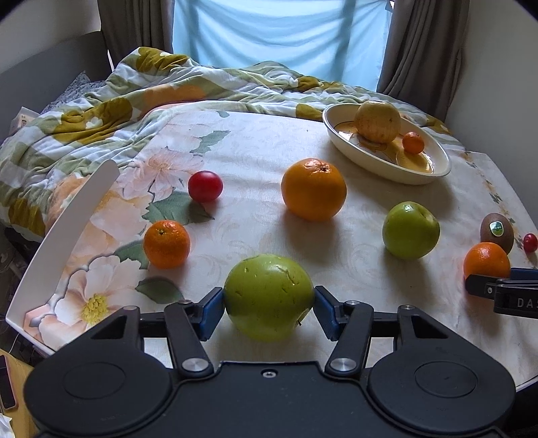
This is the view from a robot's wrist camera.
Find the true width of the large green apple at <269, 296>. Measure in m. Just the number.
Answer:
0.05
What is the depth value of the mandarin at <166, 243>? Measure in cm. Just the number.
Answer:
16
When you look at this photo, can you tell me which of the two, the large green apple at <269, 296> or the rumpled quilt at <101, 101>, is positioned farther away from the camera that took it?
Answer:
rumpled quilt
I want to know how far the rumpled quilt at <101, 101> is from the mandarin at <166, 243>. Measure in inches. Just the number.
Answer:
37
